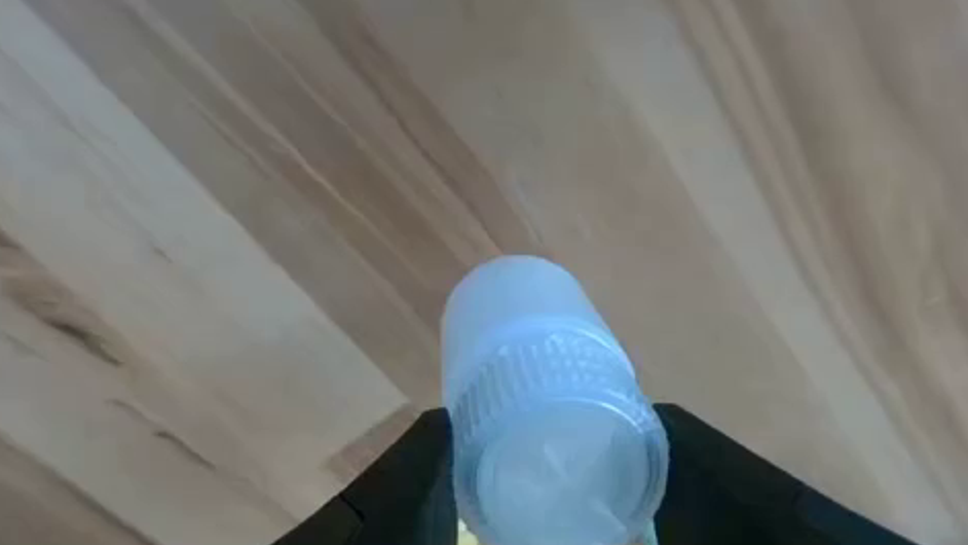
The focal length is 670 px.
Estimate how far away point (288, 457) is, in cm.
18.7
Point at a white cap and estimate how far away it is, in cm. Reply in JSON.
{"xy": [557, 437], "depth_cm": 9.0}
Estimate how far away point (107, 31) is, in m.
0.142
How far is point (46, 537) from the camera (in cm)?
19.3
